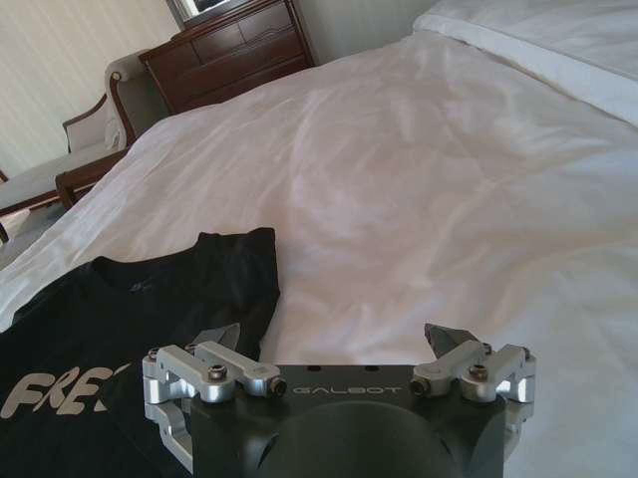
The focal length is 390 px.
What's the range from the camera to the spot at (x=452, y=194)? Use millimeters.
437 mm.
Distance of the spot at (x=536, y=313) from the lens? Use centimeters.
27 cm.
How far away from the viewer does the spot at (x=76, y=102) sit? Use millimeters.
3396 mm.
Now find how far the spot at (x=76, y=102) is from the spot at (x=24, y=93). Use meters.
0.44 m.
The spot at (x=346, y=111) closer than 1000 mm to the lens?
Yep.
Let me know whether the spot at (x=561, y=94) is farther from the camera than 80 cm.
Nope.
